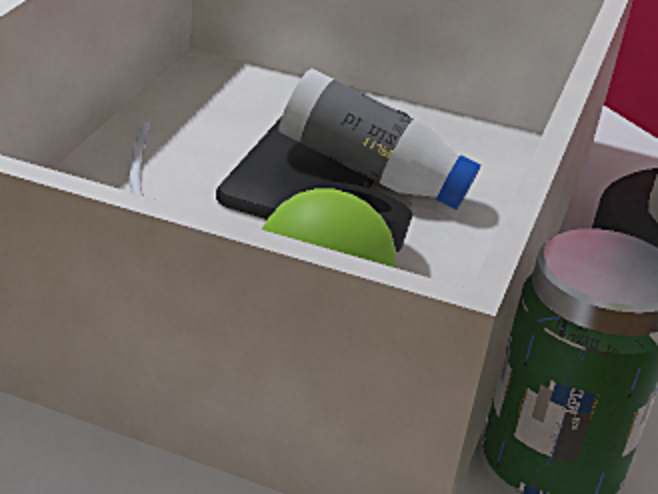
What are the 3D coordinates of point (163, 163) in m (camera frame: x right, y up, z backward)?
(-0.102, 0.052, -0.740)

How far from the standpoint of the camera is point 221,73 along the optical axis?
853 millimetres

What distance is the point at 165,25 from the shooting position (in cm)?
82.6

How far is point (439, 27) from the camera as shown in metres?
0.815

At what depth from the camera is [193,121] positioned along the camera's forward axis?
2.590 feet

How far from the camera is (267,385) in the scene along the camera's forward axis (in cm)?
49.5

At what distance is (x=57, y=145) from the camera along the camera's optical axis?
0.716 meters

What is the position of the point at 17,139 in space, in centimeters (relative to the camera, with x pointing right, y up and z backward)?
(-17.4, 6.1, -66.5)

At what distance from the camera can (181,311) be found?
1.609ft

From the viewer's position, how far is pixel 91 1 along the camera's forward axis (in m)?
0.708

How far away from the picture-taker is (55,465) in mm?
517

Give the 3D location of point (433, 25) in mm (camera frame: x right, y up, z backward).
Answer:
(67, 146, -815)
